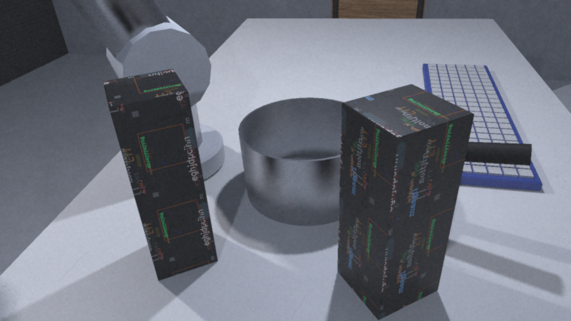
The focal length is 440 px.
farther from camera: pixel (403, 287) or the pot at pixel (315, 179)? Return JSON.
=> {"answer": "pot at pixel (315, 179)"}
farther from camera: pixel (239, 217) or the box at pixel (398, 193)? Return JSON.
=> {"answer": "pixel (239, 217)"}
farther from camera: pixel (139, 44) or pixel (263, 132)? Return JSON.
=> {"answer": "pixel (263, 132)"}
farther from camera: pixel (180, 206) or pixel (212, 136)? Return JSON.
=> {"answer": "pixel (212, 136)"}
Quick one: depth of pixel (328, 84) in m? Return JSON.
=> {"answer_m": 0.902}
